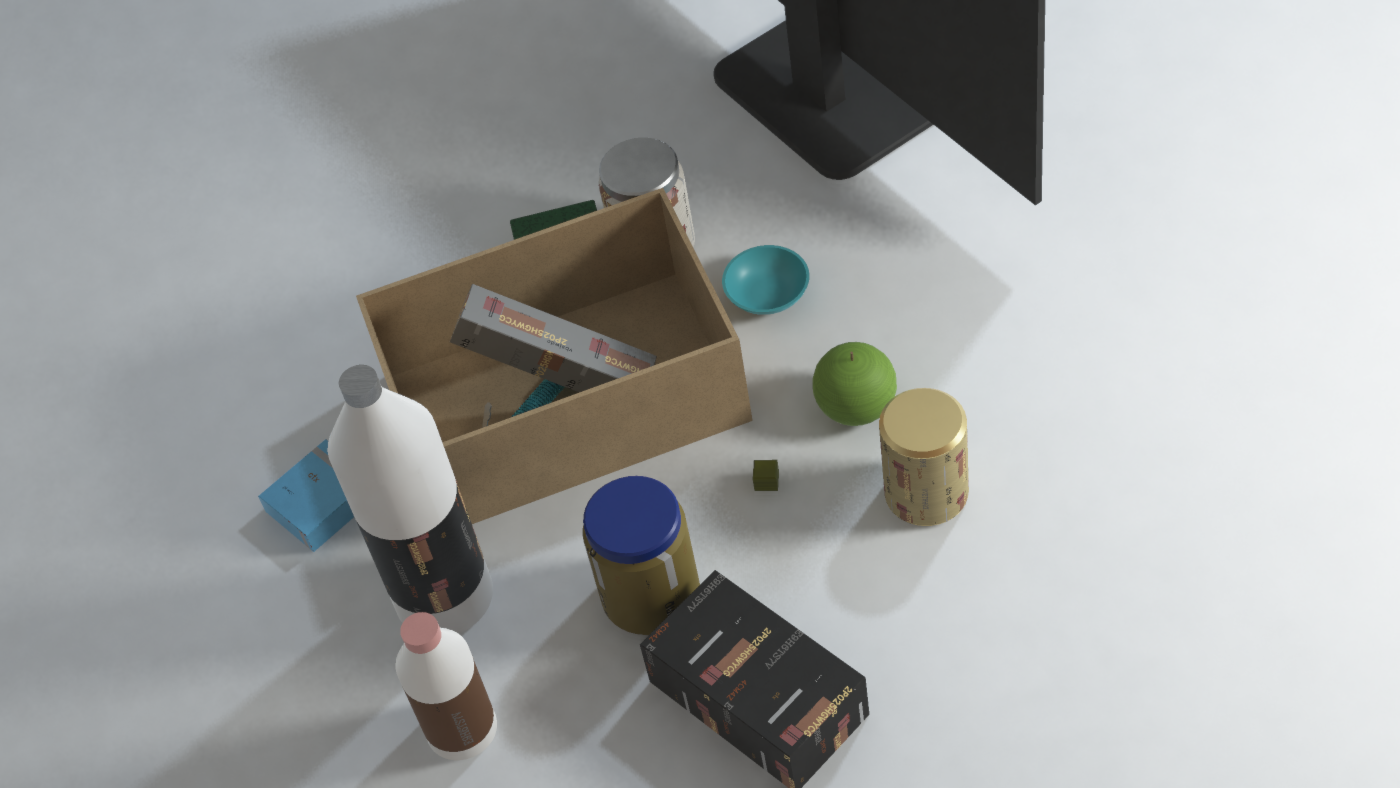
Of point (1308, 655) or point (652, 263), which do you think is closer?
point (1308, 655)

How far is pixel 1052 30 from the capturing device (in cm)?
219.4

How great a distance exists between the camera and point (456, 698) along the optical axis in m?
1.68

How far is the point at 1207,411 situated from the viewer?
1.88 metres

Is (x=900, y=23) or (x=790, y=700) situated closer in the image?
(x=790, y=700)

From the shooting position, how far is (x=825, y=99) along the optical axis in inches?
83.97

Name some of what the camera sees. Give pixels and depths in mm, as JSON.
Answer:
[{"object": "bowl", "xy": [765, 279], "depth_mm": 2028}, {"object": "block", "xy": [765, 475], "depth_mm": 1868}]

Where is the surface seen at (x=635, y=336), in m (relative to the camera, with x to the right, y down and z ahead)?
(-0.061, -0.055, 2.005)

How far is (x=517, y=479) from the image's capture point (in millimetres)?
1873

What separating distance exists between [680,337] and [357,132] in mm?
466

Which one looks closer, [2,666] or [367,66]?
[2,666]

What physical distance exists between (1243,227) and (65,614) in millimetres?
1149

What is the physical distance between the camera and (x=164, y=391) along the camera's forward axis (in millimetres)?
2036

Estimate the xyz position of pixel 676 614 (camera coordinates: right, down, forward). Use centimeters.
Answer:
(-1.9, 18.2, 174.1)

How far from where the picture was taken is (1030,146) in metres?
1.90

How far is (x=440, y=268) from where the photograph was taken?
192.9 cm

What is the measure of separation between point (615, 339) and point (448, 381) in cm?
16.3

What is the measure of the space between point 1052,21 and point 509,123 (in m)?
0.58
